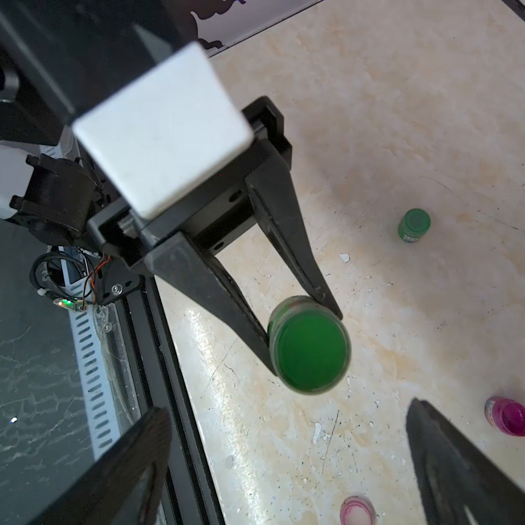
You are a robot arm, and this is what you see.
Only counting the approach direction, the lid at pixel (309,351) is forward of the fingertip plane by 1.2 in.
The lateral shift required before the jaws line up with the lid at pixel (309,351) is 0.3 in right.
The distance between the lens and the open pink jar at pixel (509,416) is 12.3 in.
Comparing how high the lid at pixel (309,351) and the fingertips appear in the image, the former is higher.
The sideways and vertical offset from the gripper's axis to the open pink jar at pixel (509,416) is 9.2 in right and 7.7 in down.
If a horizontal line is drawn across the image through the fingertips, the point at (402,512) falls below it.
